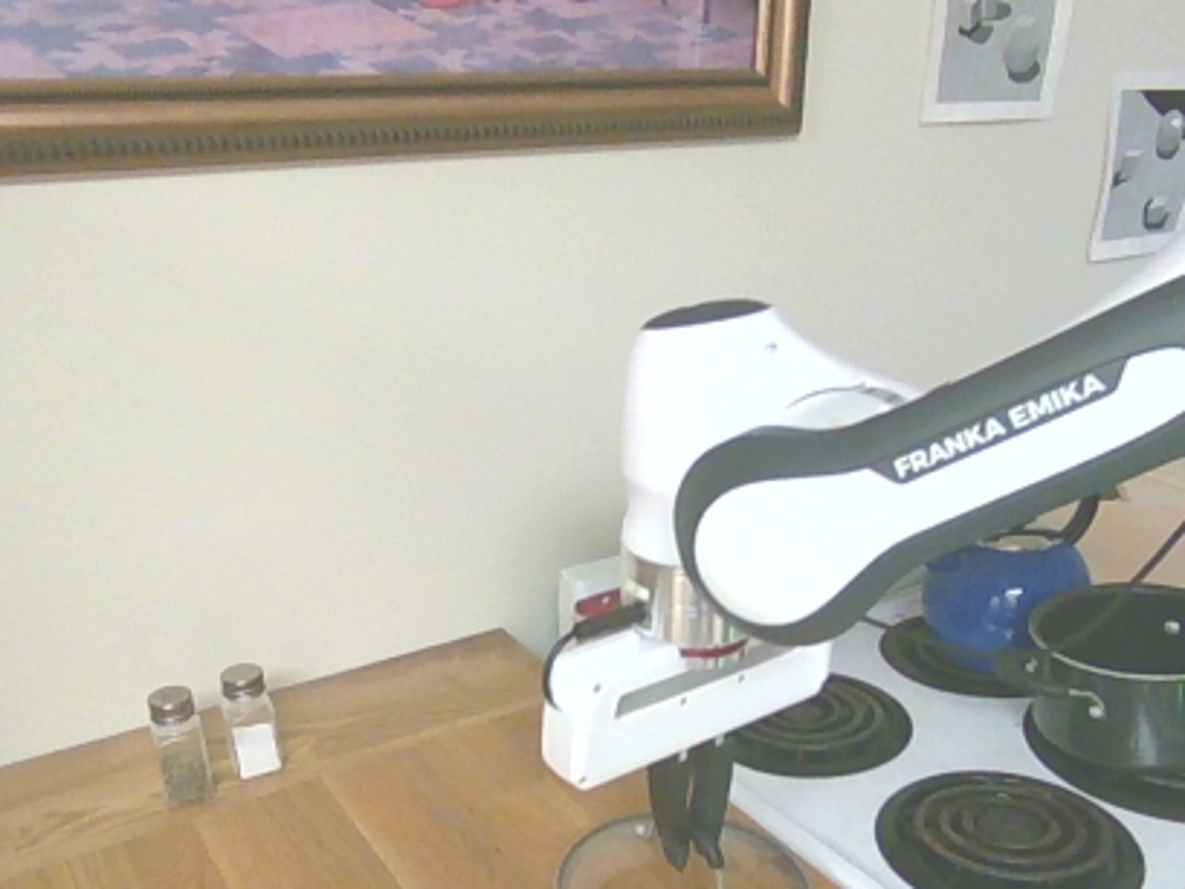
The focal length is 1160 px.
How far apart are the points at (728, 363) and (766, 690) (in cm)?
22.1
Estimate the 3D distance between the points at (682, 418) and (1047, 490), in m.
0.197
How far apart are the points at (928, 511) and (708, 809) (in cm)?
31.5
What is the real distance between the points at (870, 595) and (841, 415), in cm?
9.1
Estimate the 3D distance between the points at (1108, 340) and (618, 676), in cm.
30.2
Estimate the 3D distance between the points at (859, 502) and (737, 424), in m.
0.128
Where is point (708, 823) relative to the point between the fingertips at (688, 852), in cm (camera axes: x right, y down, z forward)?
1.1, -2.1, -1.5
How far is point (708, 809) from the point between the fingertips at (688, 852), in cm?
3.9
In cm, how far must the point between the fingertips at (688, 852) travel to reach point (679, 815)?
4.7
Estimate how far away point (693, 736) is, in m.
0.684
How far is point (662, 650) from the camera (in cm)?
64.5
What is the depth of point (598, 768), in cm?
64.6
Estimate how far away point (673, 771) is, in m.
0.695
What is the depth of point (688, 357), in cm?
57.7
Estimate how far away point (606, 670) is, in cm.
62.5
